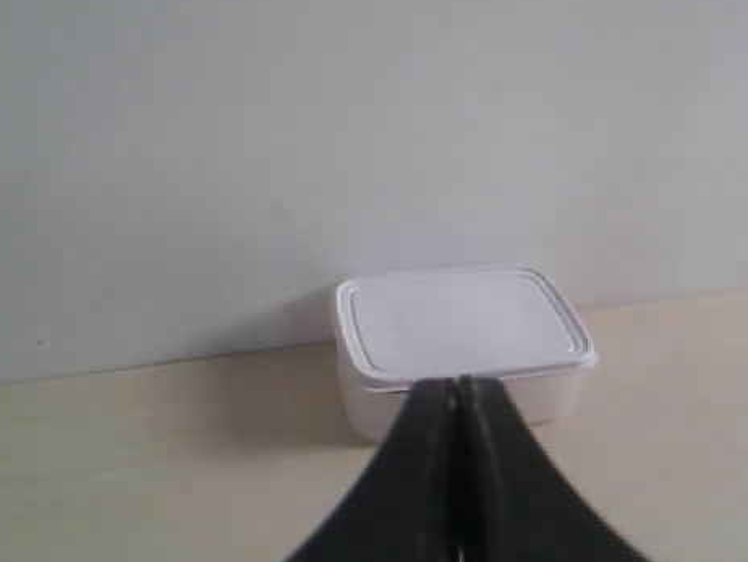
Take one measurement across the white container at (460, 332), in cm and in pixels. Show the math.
Real size ≈ 19.4 cm
Edges: (337, 363), (588, 333)
Size in pixels = √((588 - 337)² + (363 - 333)²) = 253 px
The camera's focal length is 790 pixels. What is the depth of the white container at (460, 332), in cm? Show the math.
Distance = focal length × real size / size in pixels = 790 × 19.4 / 253 = 60.6 cm
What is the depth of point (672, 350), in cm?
71.3
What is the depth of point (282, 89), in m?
0.537
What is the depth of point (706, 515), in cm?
55.3
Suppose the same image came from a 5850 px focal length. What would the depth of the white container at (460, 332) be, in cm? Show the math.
Distance = focal length × real size / size in pixels = 5850 × 19.4 / 253 = 448.6 cm
